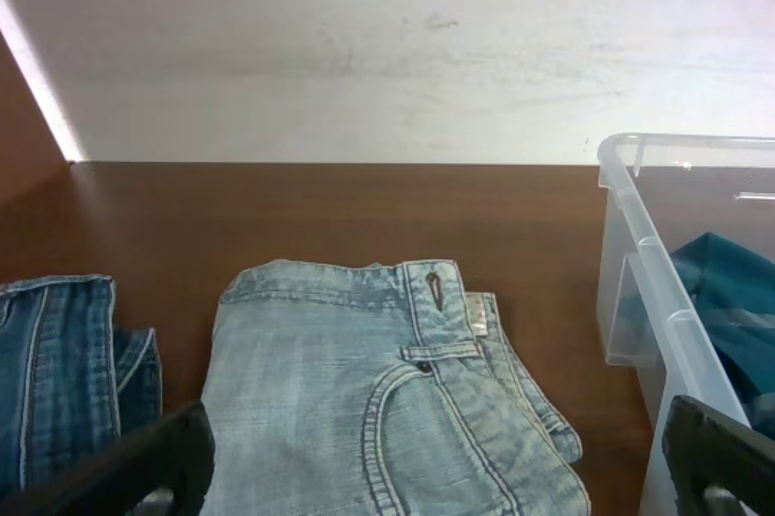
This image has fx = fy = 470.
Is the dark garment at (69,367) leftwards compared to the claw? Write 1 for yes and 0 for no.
1
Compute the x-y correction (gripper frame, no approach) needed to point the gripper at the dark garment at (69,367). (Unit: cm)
left 21.2 cm / down 9.9 cm
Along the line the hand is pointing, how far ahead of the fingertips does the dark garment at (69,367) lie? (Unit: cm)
approx. 13.7 cm
